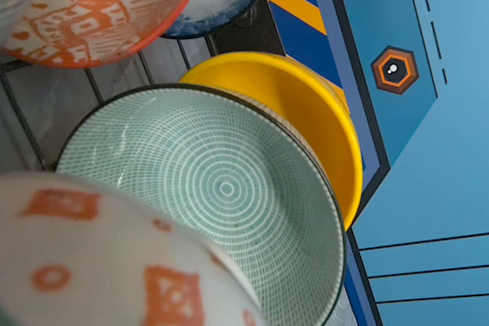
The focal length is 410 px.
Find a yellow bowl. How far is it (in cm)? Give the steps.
Position in the image: (264, 77)
Endpoints: (224, 54), (362, 177)
Apparent size = sqrt((362 - 224)^2 + (177 - 54)^2) = 185 px
Physical size: about 8.7 cm
Distance from the camera = focal length * physical size / apparent size = 410 * 8.7 / 185 = 19.3 cm
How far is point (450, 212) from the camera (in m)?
0.446
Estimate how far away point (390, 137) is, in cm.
44.2
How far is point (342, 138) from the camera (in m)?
0.198
